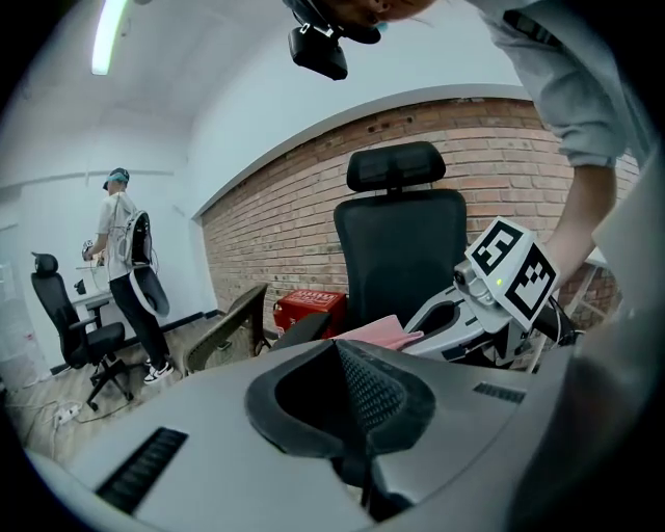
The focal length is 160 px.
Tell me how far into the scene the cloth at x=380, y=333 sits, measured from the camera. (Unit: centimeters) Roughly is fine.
Somewhere near 17 cm.
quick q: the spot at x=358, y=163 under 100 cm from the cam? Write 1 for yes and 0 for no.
1
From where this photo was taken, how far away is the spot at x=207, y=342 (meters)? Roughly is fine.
0.41 m or so.
